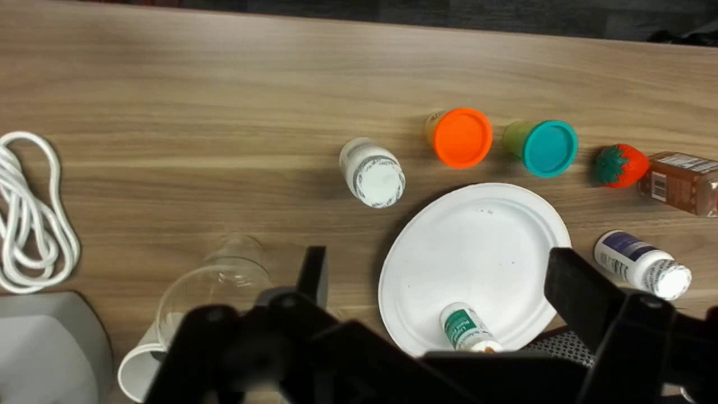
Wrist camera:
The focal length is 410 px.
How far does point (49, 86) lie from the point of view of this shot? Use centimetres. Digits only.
34.0

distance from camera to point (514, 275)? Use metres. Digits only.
0.463

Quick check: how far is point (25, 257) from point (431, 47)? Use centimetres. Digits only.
41.2

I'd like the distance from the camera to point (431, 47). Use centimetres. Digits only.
37.6

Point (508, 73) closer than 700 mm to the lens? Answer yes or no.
yes

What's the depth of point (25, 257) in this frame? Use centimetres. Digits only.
36.9

